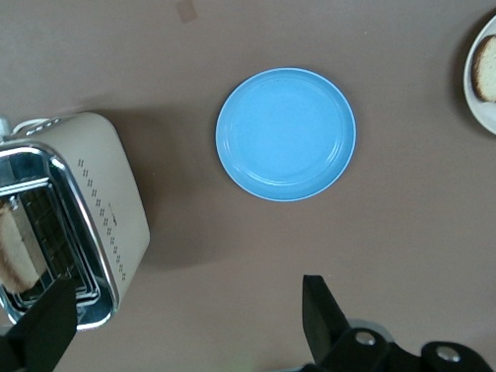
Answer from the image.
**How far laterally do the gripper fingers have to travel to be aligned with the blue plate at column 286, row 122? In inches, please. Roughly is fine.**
Estimate: 4 inches right.

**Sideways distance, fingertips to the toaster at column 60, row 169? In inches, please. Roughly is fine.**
Approximately 6 inches left.

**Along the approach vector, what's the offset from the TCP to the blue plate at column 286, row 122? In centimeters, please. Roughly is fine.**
Estimated 40 centimeters.

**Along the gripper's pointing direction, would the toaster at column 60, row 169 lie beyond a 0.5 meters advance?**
No

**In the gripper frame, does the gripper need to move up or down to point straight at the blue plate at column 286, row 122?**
It's up in the gripper's frame.

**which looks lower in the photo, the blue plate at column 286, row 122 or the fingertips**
In the photo, the fingertips appear lower than the blue plate at column 286, row 122.

